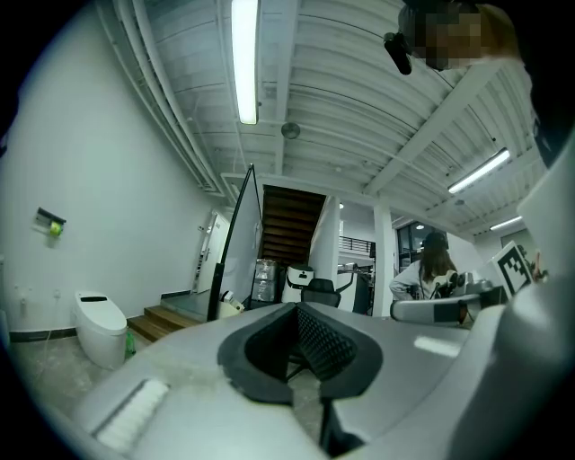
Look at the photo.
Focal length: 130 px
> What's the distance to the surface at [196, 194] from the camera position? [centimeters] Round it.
243 centimeters.
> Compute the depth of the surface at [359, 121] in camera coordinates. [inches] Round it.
49 inches.
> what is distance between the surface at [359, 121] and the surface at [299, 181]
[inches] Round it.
48 inches.
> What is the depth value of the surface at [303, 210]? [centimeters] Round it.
300 centimeters.
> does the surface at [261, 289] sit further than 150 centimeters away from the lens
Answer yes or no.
Yes.
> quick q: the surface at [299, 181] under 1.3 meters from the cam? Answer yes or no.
No.
